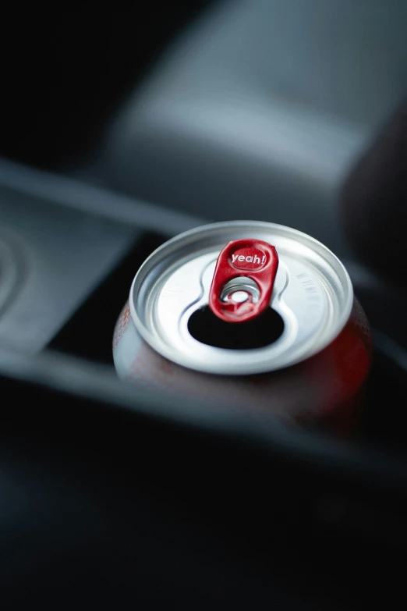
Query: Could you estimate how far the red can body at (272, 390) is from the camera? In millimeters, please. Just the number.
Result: 235
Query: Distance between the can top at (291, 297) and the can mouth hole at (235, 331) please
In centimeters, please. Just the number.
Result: 1.6
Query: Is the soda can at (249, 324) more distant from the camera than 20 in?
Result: No.
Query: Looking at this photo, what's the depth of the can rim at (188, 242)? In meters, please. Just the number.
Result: 0.268
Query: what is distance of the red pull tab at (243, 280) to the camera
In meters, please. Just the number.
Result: 0.255
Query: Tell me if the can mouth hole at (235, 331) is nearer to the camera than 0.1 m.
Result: No.
